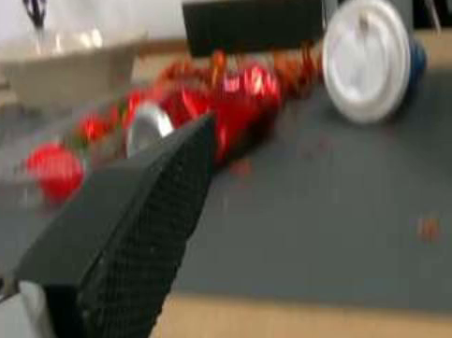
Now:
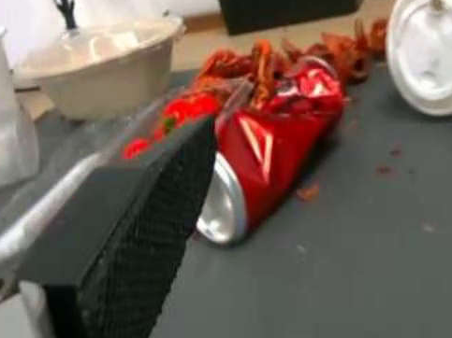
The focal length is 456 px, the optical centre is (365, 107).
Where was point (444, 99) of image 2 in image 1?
[367, 105]
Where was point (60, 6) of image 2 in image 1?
[31, 14]
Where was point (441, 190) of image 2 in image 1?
[352, 170]
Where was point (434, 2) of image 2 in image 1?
[361, 21]
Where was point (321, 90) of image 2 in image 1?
[261, 86]
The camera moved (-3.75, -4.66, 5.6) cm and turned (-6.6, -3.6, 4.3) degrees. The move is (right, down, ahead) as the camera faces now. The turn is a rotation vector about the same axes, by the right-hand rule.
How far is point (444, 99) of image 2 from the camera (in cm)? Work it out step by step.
In image 1: (367, 105)
Lens distortion: small
Corrected for the turn = (367, 105) rotated by (6.6, 3.6, -4.3) degrees = (394, 51)
Shift in x = 394 − 444 = -50 px
Pixels from centre = 394 − 365 = 29 px
Depth = (focal length × move right − pixels from centre × move ahead) / shift = (456 × (-3.75) − 29 × 5.6) / (-50) = (-1710 − 162.4) / (-50) = -1872.4 / (-50) = 37.4 cm
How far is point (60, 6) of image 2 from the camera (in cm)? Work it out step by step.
In image 1: (31, 14)
Lens distortion: small, but non-square pixels can throw off triangulation
Depth ≈ 76.3 cm
